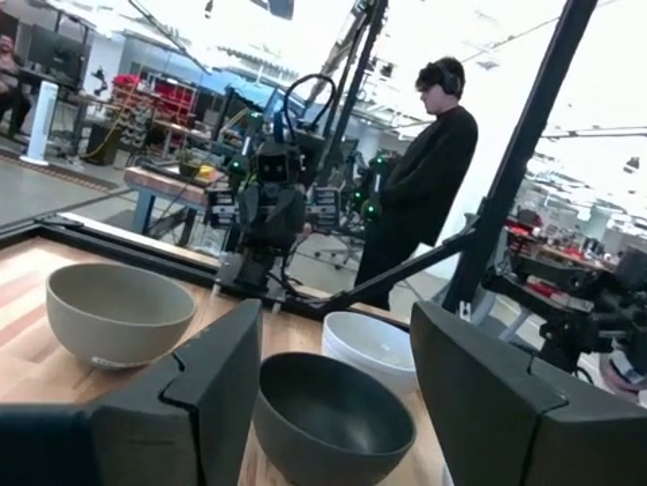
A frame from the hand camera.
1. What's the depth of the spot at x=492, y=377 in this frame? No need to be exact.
7 centimetres.
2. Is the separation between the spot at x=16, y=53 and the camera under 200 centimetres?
No.
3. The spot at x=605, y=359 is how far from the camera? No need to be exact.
75 centimetres.
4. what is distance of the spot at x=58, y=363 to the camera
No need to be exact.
42 centimetres.
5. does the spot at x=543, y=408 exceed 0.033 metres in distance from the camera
Yes.
